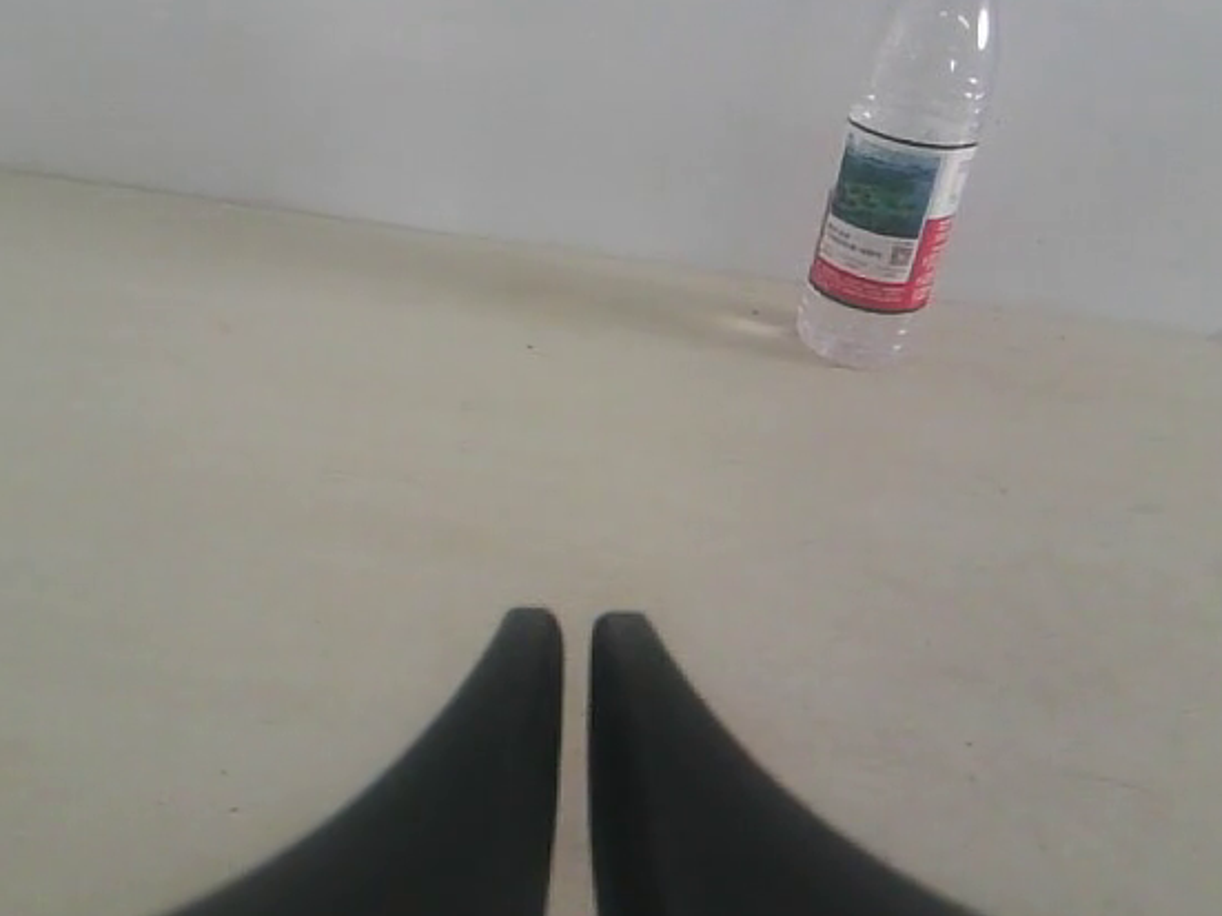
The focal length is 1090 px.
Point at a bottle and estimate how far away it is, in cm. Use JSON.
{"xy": [912, 136], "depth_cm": 52.8}
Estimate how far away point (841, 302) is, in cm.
57.4
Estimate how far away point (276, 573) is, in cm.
40.6
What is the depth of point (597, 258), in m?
0.68
